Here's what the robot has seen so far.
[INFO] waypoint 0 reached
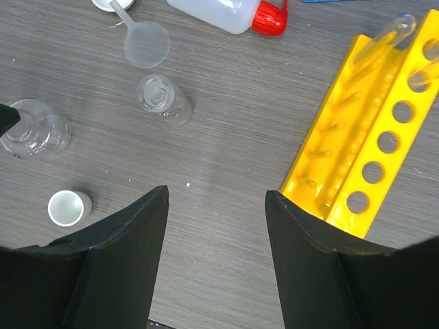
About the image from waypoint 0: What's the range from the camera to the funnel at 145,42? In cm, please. 36.2 cm.
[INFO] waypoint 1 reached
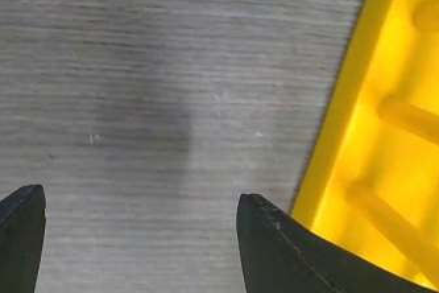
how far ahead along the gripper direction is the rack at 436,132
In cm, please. 1.4 cm.
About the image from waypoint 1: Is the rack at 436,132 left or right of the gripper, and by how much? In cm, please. Right 8.5 cm.
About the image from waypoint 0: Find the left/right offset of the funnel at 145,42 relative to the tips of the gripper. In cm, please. Left 10.0 cm.
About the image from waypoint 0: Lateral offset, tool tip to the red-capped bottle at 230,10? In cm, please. Right 1.3 cm.
